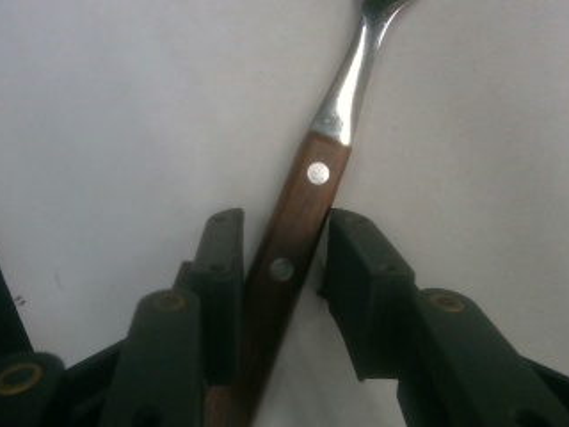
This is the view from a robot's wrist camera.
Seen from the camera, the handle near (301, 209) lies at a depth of 3.6 in.
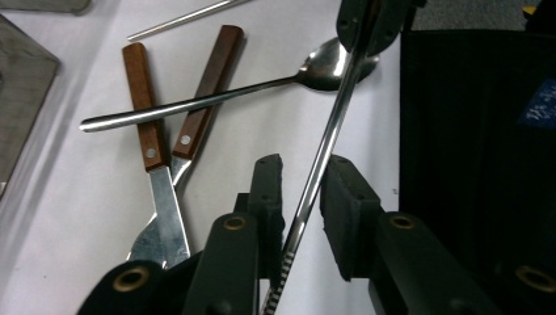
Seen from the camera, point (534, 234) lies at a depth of 6.6 in.
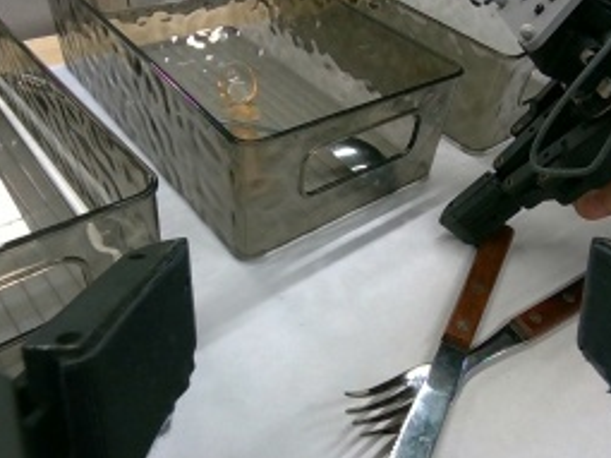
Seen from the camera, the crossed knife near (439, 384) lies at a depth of 8.9 in.
